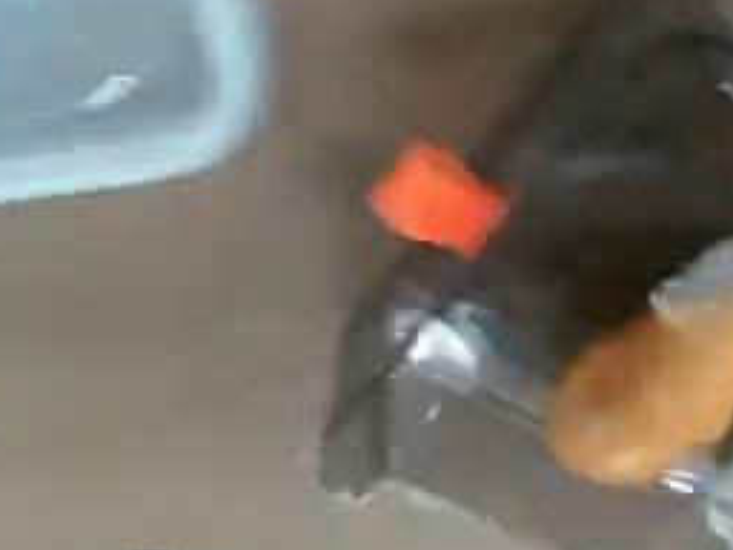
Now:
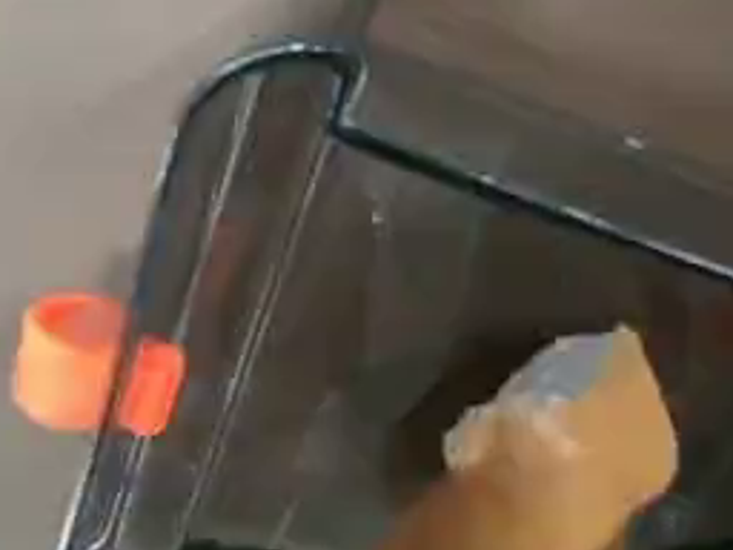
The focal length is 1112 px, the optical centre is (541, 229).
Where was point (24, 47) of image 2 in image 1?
out of view
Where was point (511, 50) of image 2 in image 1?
out of view
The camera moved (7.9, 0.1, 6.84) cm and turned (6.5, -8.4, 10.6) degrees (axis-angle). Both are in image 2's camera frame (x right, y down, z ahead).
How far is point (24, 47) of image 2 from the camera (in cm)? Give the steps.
Match in image 1: out of view, so can't triangulate
Depth ≈ 15.9 cm
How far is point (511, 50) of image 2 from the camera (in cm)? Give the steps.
Match in image 1: out of view, so can't triangulate
Depth ≈ 16.3 cm
